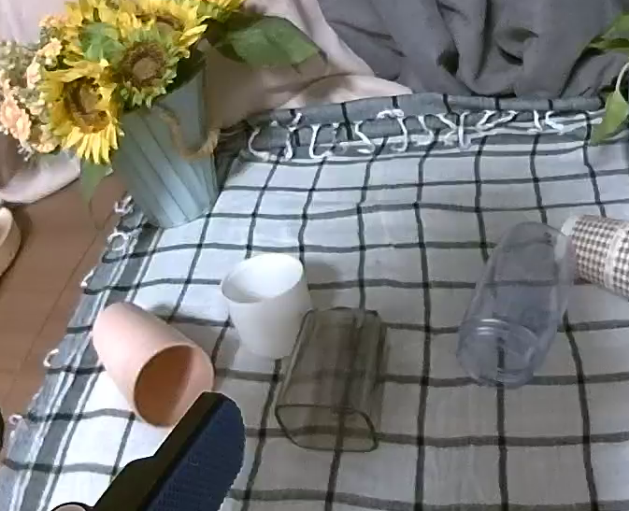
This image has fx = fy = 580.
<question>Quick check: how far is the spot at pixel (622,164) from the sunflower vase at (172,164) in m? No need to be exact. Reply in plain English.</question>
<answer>I'd say 0.49 m.</answer>
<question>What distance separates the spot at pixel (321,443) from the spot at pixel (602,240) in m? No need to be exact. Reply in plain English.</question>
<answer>Approximately 0.27 m.</answer>
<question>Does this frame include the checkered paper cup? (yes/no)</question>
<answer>Yes</answer>
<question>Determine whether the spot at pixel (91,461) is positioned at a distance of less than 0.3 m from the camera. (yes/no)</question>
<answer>No</answer>
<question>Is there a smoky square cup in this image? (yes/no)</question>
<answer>Yes</answer>
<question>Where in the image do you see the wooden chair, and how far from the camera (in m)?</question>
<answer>I'd need a view that shows the wooden chair, and this one doesn't.</answer>
